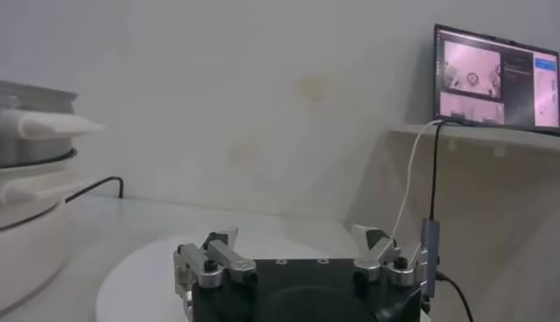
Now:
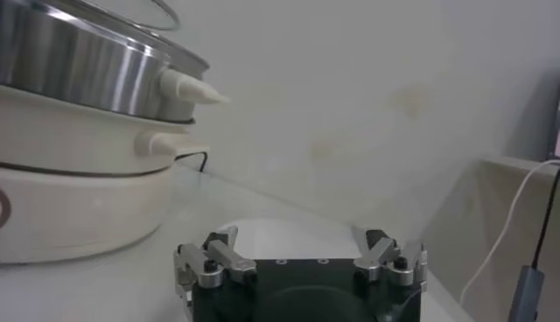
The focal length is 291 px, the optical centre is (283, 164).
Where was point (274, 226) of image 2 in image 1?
[196, 237]
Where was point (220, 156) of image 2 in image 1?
[135, 178]
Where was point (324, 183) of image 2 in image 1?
[249, 181]
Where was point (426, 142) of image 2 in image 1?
[335, 123]
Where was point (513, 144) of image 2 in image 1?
[409, 111]
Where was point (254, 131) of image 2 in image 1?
[167, 145]
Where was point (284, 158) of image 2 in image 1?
[205, 166]
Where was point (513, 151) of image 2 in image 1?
[410, 117]
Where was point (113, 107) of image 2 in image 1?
out of view
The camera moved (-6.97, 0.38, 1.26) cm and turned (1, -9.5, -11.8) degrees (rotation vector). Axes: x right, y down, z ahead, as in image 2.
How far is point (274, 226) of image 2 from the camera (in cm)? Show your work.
In image 1: (196, 237)
Lens distortion: small
With the camera's turn undone = (196, 237) rotated by (-1, 9.5, 11.8) degrees = (233, 226)
Disparity in x = 233 - 274 = -41 px
Pixels from centre = 233 - 283 = -50 px
Depth = (focal length × move right - pixels from centre × move ahead) / disparity = (291 × (-6.97) - (-50) × 1.26) / (-41) = (-2028.27 - (-63)) / (-41) = -1965.27 / (-41) = 47.9 cm
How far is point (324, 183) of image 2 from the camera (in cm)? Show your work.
In image 1: (249, 181)
Lens distortion: small
With the camera's turn undone = (249, 181) rotated by (-1, 9.5, 11.8) degrees = (294, 184)
Disparity in x = 294 - 324 = -30 px
Pixels from centre = 294 - 283 = 11 px
Depth = (focal length × move right - pixels from centre × move ahead) / disparity = (291 × (-6.97) - 11 × 1.26) / (-30) = (-2028.27 - 13.86) / (-30) = -2042.13 / (-30) = 68.1 cm
